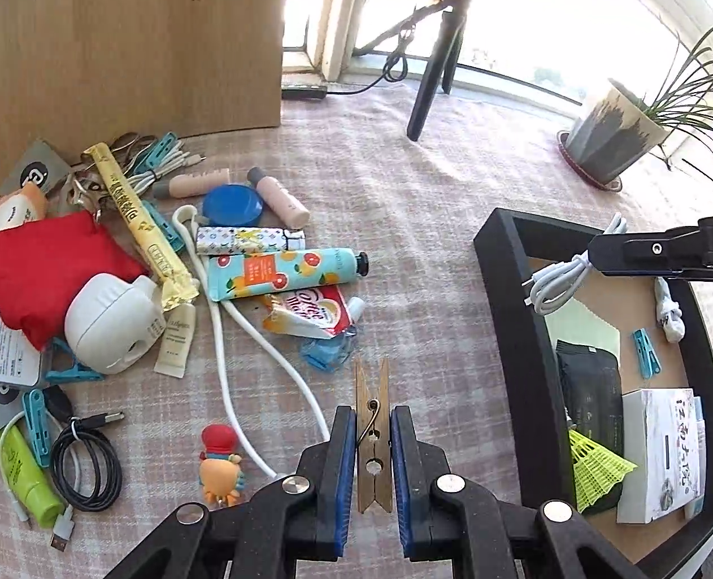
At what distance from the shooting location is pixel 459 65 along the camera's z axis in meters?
0.453

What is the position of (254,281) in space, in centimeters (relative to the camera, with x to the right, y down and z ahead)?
(-6.9, -0.7, 22.9)

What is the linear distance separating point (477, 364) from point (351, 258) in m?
0.121

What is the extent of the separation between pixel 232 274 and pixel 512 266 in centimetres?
20.3

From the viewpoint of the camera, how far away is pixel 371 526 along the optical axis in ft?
0.586

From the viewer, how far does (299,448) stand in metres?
0.197

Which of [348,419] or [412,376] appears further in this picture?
[412,376]

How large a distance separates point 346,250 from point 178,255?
0.131 meters

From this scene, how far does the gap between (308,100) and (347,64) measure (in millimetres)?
95

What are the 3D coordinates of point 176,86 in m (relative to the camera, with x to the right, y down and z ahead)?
(-0.177, -0.203, 0.266)

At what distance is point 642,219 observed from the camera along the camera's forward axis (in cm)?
41.4

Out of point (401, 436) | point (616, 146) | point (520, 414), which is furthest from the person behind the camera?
point (616, 146)

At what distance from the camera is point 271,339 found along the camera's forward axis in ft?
0.748

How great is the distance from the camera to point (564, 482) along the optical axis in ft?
0.531

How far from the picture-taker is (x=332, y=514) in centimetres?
6.7

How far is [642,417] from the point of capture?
20.3 centimetres

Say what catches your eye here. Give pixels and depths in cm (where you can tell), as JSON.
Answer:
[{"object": "red pouch", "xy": [51, 269]}, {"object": "checked tablecloth", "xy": [425, 179], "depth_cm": 33.0}, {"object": "white box", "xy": [662, 451]}, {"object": "black cable", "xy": [88, 461]}, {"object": "wooden clothespin", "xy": [374, 435], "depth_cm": 11.3}, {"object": "black tray", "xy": [521, 339], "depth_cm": 22.7}]

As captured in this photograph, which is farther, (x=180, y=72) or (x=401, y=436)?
(x=180, y=72)
